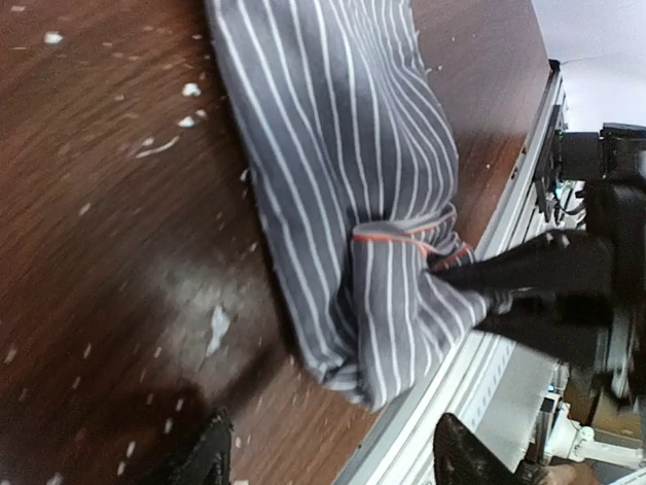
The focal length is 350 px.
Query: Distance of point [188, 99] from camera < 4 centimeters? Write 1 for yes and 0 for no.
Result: 0
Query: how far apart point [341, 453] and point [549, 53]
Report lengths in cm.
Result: Around 63.8 centimeters
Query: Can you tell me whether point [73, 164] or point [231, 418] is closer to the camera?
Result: Point [73, 164]
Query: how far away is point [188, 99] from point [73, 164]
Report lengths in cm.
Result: Around 3.6 centimeters
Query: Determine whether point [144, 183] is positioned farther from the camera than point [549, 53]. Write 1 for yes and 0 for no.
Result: 0
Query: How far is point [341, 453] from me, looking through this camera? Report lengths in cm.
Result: Around 14.3 centimeters
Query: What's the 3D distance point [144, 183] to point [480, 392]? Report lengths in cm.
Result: Around 28.6 centimeters
